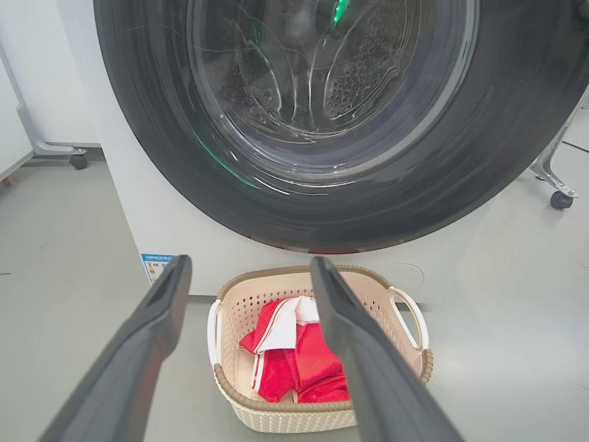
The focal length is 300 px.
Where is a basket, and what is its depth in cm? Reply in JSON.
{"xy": [287, 407], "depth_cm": 33.6}
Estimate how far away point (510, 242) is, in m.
0.783
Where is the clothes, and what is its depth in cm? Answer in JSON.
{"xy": [293, 362], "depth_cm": 44.6}
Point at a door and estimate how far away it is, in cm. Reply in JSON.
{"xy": [342, 123], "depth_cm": 41.0}
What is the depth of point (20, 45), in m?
0.879
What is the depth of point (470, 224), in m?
0.463
